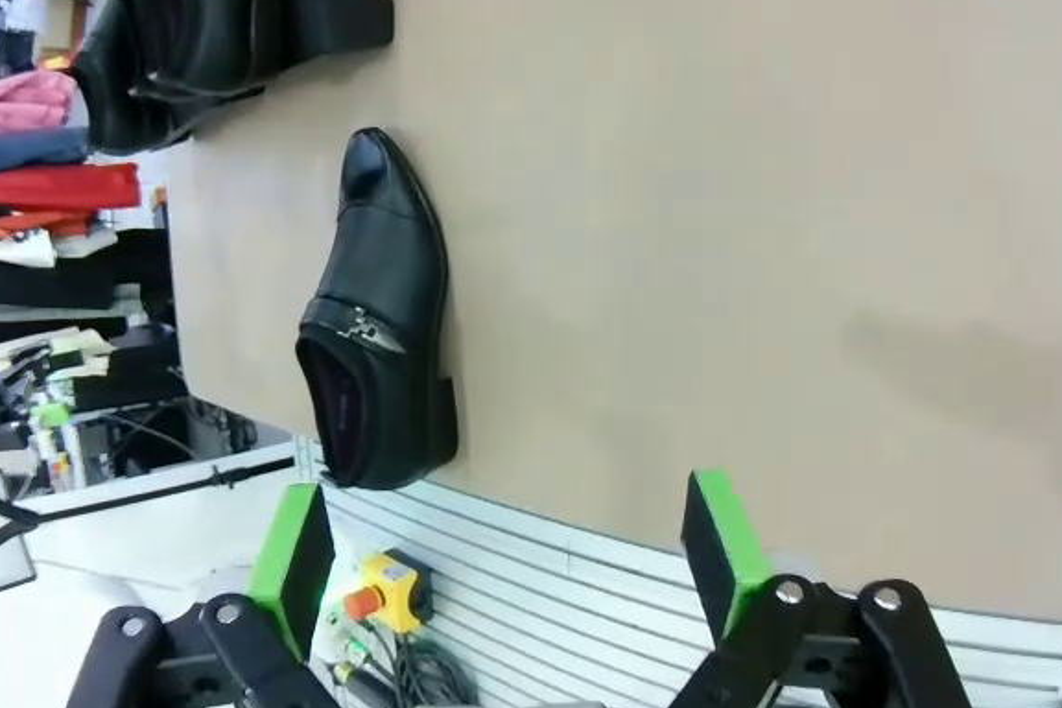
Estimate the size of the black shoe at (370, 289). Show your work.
True size ≈ 27.1 cm
Edges: (362, 129), (382, 487)
Apparent size = √((382 - 362)² + (487 - 129)²) = 359 px
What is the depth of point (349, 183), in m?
0.517
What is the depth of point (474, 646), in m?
0.742
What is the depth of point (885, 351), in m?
0.290
